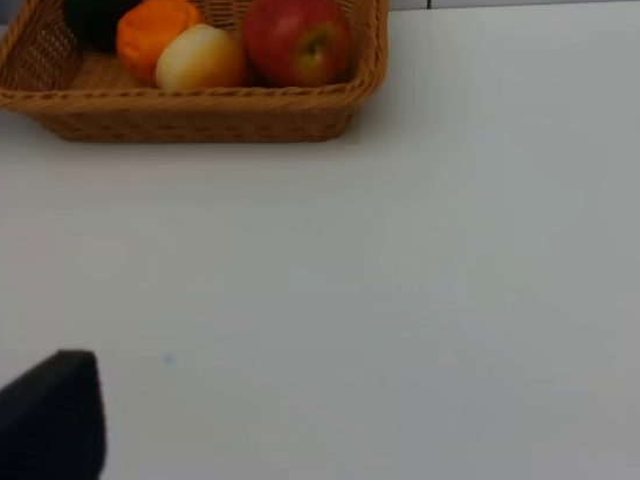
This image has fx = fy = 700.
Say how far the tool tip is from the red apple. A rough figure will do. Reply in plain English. Roughly 44 cm.
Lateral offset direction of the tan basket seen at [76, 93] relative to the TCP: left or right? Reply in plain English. Left for the tan basket.
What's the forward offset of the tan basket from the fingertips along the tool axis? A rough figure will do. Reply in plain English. I'd say 40 cm.
